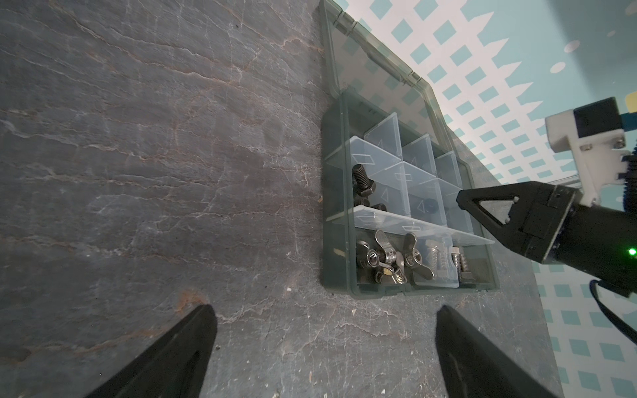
[INFO] the surface at 105,69 depth from viewpoint: 15.8 centimeters.
[INFO] viewer distance to the surface at 220,56: 21.8 centimeters.
[INFO] distance camera to the surface at 571,148: 20.8 centimeters.
